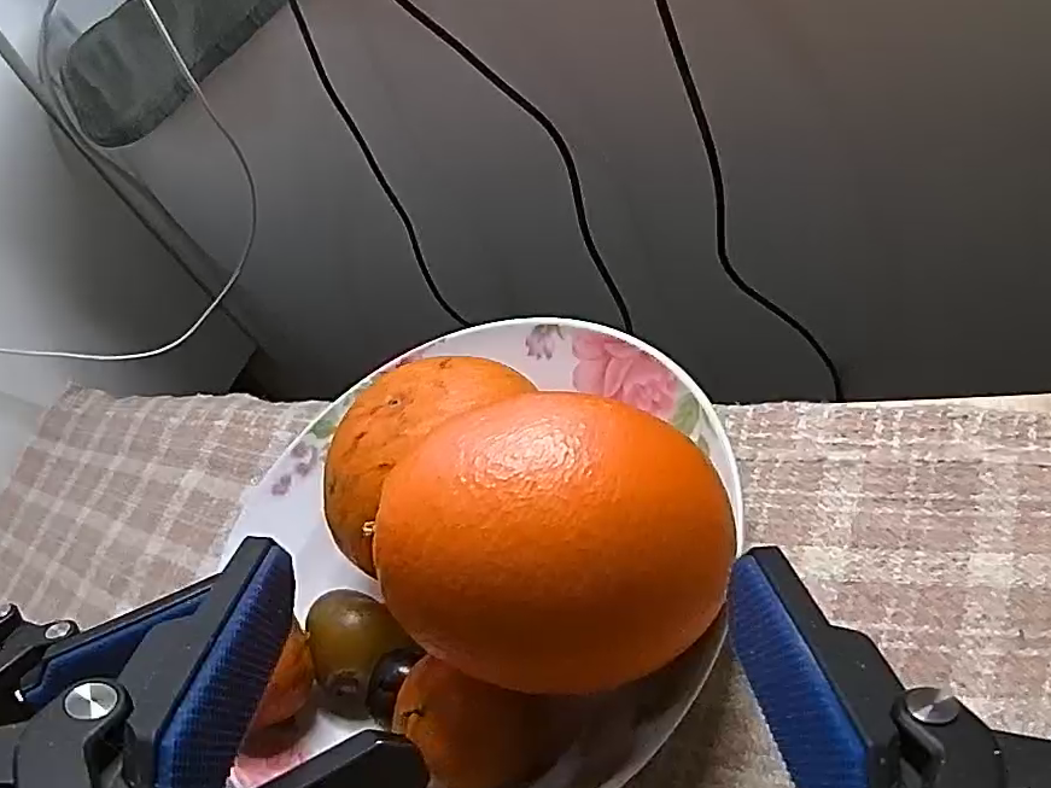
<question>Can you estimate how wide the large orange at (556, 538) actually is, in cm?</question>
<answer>7.0 centimeters.</answer>
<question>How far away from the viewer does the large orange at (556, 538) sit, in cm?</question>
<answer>12.5 centimeters.</answer>
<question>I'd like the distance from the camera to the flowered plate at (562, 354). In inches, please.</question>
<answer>9.3 inches.</answer>
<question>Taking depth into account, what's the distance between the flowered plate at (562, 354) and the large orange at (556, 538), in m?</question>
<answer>0.116 meters.</answer>
